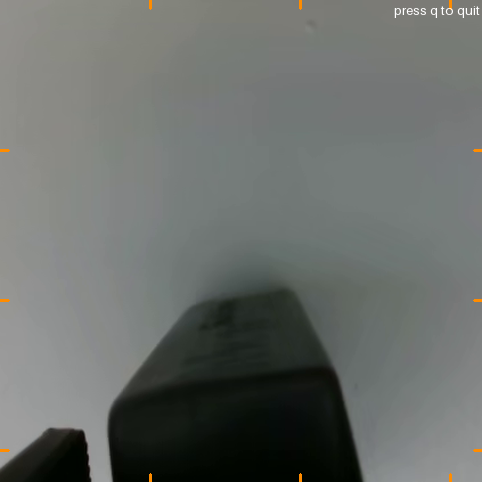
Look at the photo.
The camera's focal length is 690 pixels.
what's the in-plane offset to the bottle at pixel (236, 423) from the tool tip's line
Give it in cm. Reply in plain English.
Getting the TCP in line with the bottle at pixel (236, 423) takes 0.9cm to the left and 1.8cm up.
